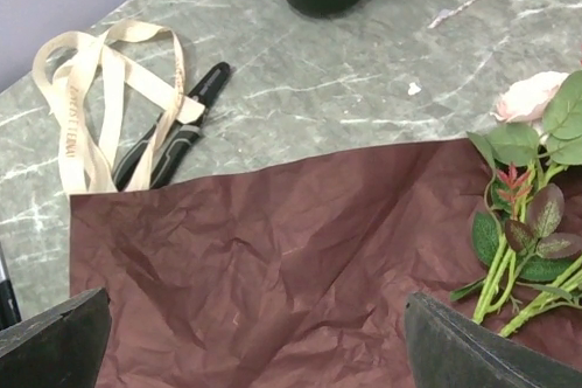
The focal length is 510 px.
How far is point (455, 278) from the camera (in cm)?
38.4
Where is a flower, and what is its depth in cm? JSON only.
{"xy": [526, 98], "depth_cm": 35.8}
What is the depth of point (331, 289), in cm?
40.2
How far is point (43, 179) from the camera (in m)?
0.55
